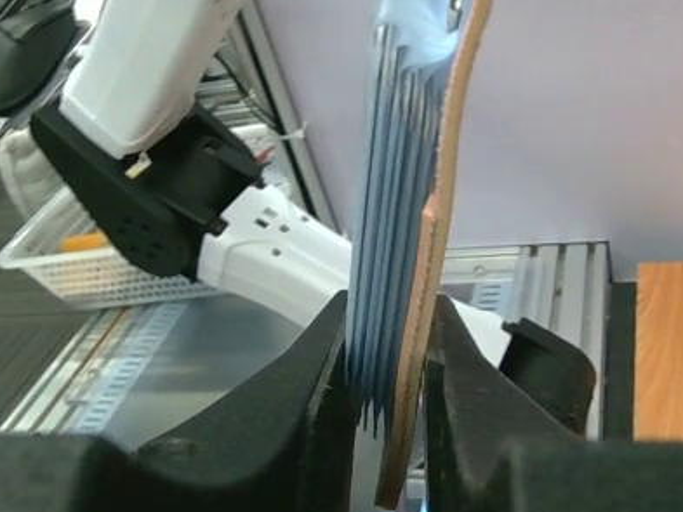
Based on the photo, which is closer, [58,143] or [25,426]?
[58,143]

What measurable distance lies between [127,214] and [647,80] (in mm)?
449

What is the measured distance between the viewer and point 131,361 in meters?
0.824

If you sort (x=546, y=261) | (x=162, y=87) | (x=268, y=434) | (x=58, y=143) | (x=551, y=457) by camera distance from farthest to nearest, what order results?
(x=546, y=261)
(x=58, y=143)
(x=162, y=87)
(x=268, y=434)
(x=551, y=457)

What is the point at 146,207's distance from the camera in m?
0.443

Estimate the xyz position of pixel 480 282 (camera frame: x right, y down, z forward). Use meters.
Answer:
(0.143, 0.026, 0.754)

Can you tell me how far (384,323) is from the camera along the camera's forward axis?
0.111m

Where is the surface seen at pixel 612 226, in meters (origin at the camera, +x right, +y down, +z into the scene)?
(0.275, -0.030, 0.730)

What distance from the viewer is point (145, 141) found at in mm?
432

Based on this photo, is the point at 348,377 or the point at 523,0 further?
the point at 523,0

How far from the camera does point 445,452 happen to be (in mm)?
74

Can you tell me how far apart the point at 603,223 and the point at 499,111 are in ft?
0.523

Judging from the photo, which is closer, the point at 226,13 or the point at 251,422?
the point at 251,422

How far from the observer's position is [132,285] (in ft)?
2.863

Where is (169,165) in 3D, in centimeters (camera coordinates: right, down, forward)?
(-10.0, -5.4, 45.6)

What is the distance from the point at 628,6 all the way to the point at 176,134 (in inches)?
15.26

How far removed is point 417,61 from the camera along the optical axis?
0.093 meters

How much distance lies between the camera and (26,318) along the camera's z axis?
8.658ft

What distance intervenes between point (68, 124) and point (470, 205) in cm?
44.2

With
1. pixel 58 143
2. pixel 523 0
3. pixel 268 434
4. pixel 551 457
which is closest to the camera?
pixel 551 457

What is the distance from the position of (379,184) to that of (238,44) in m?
0.636

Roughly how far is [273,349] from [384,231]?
2.235ft

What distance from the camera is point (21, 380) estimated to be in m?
2.357
